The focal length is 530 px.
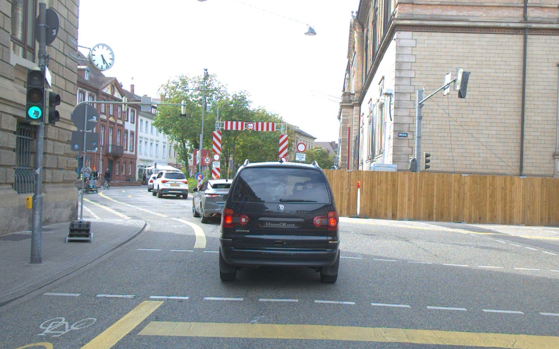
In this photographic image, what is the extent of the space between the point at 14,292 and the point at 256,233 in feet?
10.5

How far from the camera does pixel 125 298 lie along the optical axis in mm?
6713

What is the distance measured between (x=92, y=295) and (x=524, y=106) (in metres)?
26.5

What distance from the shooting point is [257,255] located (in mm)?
6910

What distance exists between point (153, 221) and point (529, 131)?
20220 millimetres

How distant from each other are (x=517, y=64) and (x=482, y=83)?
205 centimetres

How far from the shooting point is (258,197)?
706cm

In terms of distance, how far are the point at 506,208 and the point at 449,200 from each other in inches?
96.7

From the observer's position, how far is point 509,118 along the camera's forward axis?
2803cm

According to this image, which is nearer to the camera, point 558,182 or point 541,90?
point 558,182

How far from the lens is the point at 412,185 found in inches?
906

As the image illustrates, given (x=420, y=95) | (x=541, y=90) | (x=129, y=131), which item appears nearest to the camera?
(x=420, y=95)

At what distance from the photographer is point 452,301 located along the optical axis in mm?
6939

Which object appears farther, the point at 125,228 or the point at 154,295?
the point at 125,228

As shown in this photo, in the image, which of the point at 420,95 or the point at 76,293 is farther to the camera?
the point at 420,95

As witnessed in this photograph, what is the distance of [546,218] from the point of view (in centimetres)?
2285

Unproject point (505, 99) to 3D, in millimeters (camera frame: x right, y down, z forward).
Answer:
(11887, -3780, 28032)

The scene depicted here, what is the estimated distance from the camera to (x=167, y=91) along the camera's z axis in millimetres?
61180

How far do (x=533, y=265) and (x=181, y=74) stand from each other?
52725mm

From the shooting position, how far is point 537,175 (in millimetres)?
27803

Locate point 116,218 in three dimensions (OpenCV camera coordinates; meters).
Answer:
(-6.06, 1.56, 19.83)

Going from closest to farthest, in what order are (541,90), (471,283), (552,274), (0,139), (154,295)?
1. (154,295)
2. (471,283)
3. (552,274)
4. (0,139)
5. (541,90)

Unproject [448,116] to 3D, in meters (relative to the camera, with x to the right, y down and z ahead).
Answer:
(8.93, -2.94, 28.15)
